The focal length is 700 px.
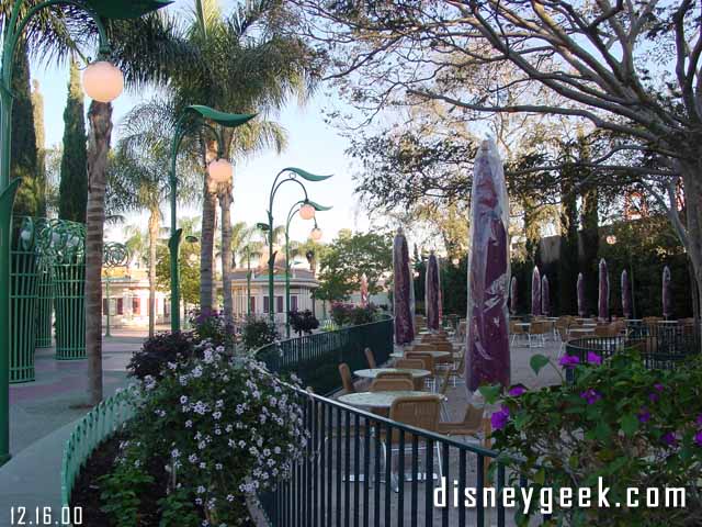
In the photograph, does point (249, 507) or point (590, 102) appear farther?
point (590, 102)

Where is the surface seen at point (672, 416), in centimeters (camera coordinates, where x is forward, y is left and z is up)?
(224, -103, -49)

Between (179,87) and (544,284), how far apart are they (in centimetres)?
1963

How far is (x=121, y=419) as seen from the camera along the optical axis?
818 centimetres

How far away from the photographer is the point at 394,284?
14.9m

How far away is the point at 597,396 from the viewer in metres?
2.27

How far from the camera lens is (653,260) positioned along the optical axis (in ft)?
97.1

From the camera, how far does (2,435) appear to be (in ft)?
23.4

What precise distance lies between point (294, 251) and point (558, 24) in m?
66.1

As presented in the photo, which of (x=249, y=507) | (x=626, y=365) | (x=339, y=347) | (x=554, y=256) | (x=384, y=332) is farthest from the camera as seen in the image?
(x=554, y=256)

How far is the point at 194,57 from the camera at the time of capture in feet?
49.7

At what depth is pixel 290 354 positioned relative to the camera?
9766 mm

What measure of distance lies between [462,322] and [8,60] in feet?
57.9

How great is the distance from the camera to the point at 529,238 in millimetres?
25844

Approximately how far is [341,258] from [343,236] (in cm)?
273

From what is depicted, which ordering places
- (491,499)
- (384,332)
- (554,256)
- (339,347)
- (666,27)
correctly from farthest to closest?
(554,256) > (384,332) > (339,347) > (666,27) > (491,499)

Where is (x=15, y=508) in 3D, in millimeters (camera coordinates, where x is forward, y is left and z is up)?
(5359, 2569, -1880)

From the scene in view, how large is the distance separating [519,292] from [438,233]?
1179 centimetres

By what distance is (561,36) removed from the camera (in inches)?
374

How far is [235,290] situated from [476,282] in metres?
58.3

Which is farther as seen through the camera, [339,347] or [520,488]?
[339,347]

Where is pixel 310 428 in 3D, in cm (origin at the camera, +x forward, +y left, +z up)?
(471, 27, -111)

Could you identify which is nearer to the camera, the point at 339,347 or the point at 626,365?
the point at 626,365
